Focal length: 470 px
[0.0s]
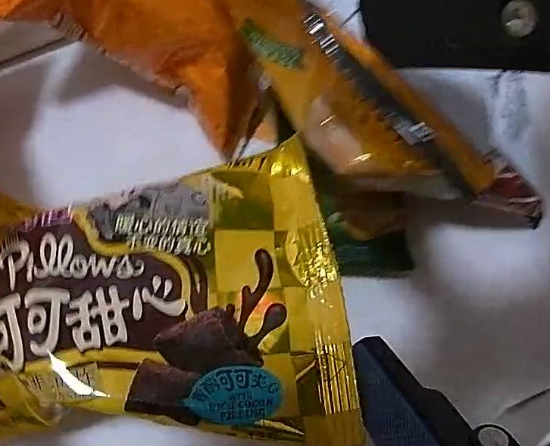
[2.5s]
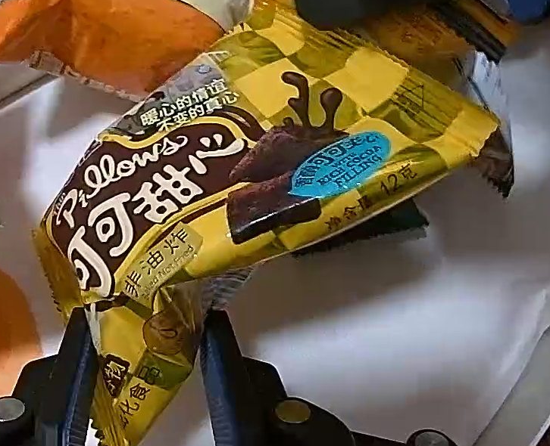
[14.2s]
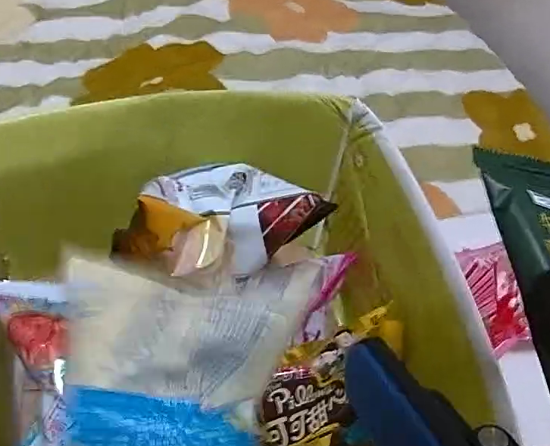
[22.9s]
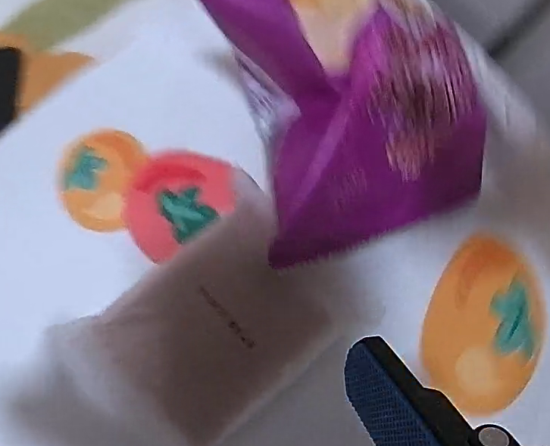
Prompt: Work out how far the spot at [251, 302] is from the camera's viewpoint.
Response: 196mm

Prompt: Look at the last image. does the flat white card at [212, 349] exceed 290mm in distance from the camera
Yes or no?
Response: No

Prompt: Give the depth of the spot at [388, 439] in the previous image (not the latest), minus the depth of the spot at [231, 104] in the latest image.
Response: -150mm

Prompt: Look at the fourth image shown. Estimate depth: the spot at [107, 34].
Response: 462mm

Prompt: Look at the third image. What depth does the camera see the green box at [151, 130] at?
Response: 288mm

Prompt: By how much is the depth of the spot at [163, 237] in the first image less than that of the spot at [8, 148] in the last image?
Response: 91mm

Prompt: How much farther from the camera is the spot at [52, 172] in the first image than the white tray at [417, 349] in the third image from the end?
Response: 25mm

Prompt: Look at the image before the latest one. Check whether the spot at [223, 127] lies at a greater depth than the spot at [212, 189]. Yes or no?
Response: Yes

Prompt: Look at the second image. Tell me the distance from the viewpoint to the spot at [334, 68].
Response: 118mm

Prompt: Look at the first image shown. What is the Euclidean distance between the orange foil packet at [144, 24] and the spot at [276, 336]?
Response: 112mm

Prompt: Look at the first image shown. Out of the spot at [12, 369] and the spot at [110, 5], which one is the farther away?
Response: The spot at [110, 5]

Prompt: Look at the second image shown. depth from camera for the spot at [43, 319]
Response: 157mm

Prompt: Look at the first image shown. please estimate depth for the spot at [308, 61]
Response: 122mm

